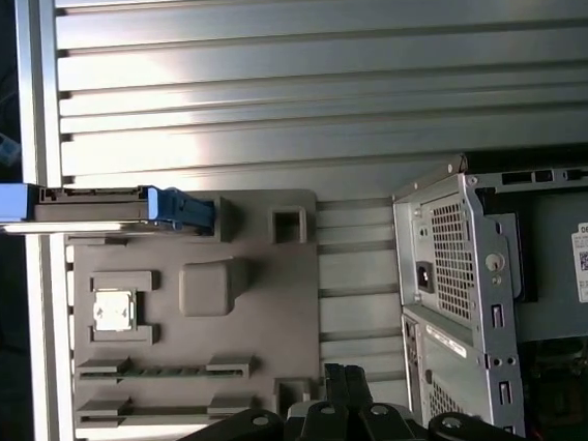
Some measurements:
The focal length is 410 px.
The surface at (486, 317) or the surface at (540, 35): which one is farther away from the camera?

The surface at (540, 35).

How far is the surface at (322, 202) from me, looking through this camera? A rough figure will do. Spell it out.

Three hundred seventy-five millimetres.

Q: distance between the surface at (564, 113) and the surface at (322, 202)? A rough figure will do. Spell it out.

Two hundred forty-two millimetres.

